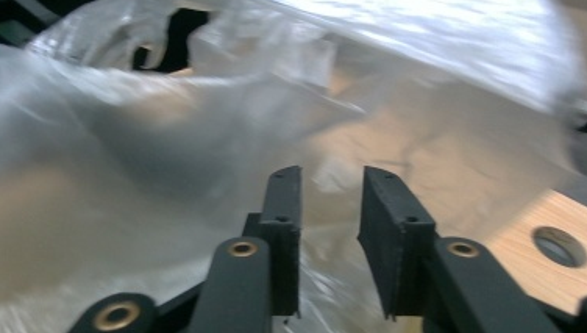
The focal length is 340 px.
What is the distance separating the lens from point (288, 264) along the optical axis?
7.4 cm

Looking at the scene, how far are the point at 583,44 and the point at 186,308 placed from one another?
1.479m

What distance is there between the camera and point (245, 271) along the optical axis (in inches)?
2.39

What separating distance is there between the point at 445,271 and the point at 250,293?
3.5 cm

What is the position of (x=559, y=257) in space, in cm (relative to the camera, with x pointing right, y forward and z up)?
(25.5, 31.4, -8.7)

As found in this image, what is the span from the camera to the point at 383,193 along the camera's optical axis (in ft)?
0.283

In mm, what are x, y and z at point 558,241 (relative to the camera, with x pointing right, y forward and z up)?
(264, 327, -75)

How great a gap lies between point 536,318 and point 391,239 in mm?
32

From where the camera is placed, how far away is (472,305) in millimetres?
51

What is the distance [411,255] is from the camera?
71mm

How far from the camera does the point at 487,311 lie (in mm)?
50

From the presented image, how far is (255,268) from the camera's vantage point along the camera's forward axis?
0.062 m

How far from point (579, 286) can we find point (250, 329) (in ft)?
1.198

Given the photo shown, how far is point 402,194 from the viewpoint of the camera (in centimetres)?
8.5

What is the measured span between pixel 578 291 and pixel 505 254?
0.202 feet

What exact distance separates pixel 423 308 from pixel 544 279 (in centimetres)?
30.6

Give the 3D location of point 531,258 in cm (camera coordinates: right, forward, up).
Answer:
(22.5, 31.1, -8.7)

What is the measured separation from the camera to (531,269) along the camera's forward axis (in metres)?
0.302
